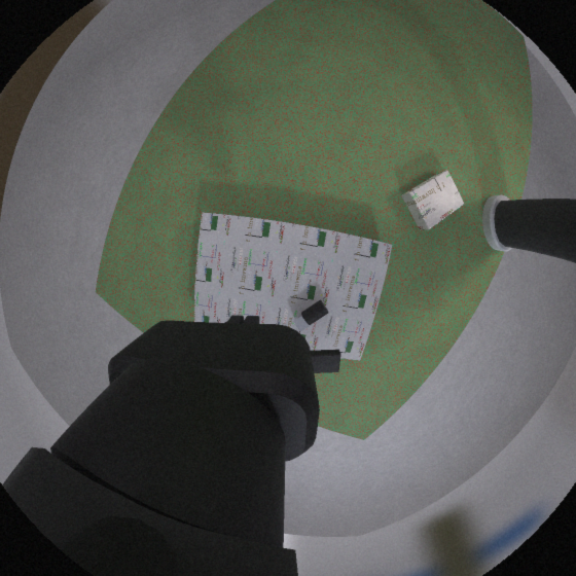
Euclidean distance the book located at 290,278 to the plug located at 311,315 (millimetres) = 45
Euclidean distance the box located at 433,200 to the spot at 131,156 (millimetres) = 1451
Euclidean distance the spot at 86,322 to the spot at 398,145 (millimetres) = 2034
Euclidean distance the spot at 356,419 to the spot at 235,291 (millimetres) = 298
